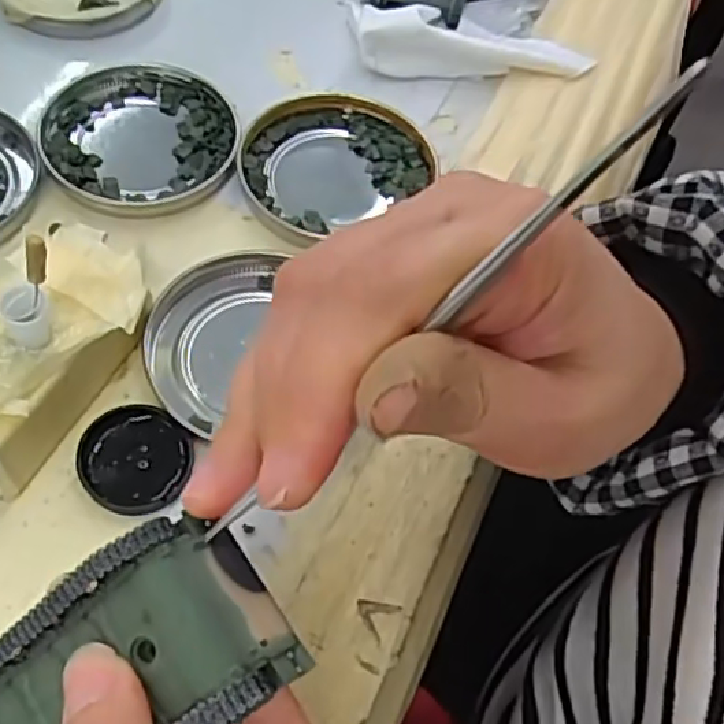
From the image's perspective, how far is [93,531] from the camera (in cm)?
24.3

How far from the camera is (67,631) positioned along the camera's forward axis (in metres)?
0.169

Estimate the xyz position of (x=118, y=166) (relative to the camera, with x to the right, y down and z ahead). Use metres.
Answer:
(-0.099, -0.079, 0.320)

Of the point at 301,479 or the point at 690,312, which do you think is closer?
the point at 301,479

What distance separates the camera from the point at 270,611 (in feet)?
0.554

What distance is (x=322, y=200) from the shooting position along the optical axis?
0.326 m

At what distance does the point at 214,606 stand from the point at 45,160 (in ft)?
0.700

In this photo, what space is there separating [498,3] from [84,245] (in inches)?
10.09

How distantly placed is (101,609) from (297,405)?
0.212ft

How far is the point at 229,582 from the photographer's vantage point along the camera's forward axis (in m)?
0.170

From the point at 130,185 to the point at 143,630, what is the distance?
20.3 cm

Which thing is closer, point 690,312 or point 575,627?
point 690,312

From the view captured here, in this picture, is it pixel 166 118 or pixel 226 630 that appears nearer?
pixel 226 630

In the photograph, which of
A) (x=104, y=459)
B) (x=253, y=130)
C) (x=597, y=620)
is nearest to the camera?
(x=104, y=459)

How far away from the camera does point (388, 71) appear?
0.368m

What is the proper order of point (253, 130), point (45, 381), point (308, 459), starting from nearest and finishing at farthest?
point (308, 459), point (45, 381), point (253, 130)

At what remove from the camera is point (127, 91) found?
13.48 inches

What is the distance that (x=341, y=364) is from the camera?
14.9 centimetres

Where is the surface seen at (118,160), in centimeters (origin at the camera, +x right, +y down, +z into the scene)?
(-9.9, -8.2, 32.1)

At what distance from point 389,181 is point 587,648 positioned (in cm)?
18.8

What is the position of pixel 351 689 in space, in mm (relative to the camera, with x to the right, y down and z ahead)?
(-4, 93, 231)

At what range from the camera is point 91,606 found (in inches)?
6.64

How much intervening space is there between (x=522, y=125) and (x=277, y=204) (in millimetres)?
114
